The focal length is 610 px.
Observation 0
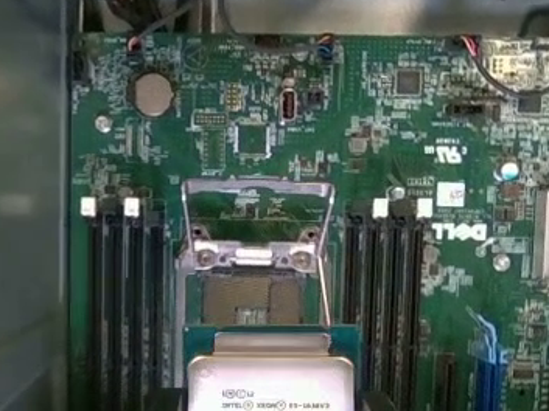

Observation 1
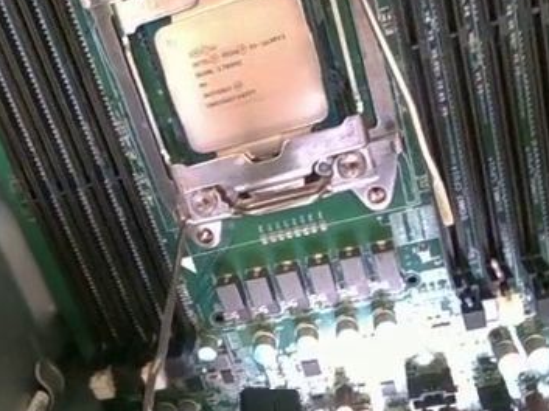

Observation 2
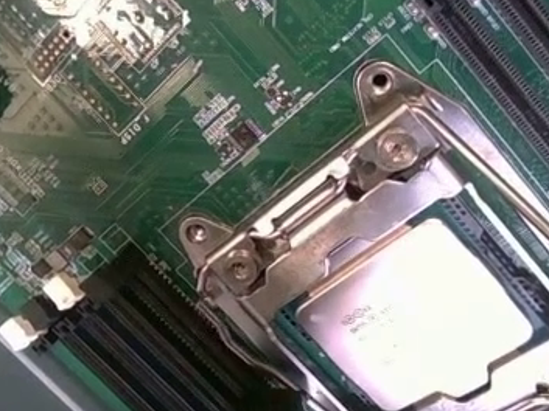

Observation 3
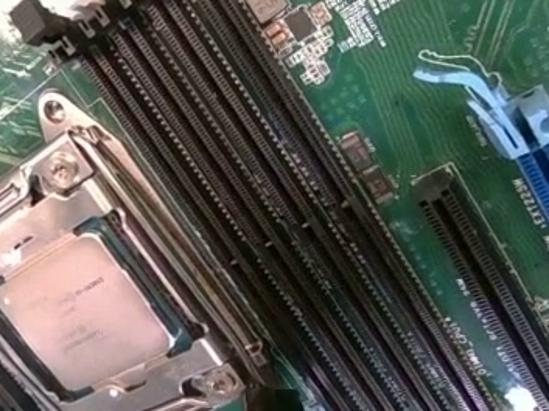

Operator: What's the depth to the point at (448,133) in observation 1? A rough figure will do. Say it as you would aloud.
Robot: one hundred seventy-nine millimetres
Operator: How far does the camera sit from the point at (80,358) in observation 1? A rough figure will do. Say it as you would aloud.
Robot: two hundred twenty millimetres
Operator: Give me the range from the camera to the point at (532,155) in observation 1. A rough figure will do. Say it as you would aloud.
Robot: one hundred eighty-one millimetres
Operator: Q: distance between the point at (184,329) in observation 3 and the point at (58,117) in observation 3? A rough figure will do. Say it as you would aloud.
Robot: sixty-two millimetres
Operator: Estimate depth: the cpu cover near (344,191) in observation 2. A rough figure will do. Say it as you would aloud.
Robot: one hundred thirty-six millimetres
